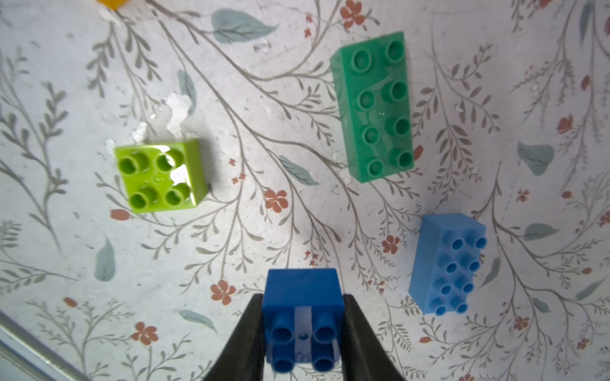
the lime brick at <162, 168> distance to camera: 100 mm
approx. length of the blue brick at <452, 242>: 69 mm
